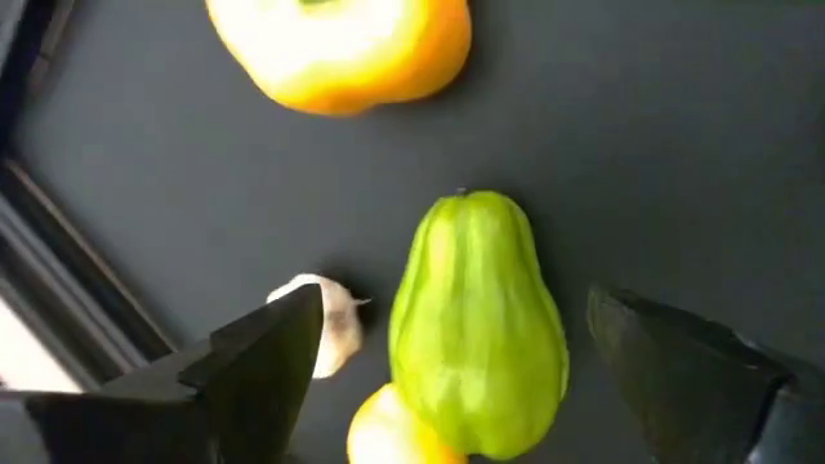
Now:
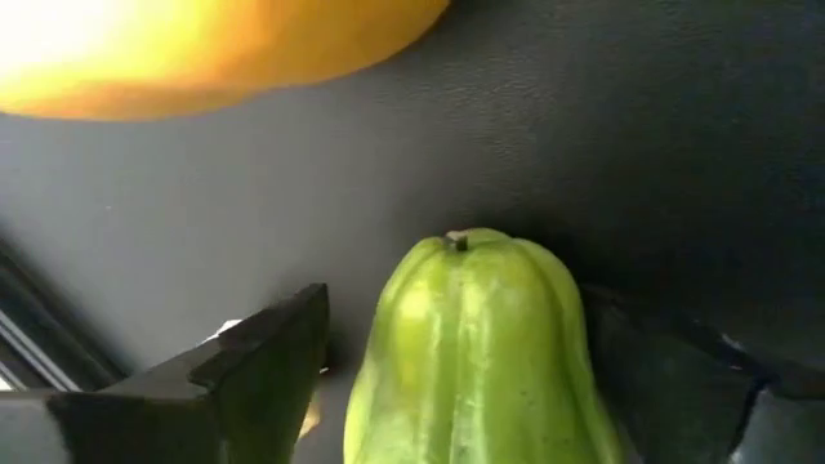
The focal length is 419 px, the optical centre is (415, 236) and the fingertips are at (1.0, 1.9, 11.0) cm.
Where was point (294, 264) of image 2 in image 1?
[339, 240]
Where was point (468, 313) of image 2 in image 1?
[470, 232]
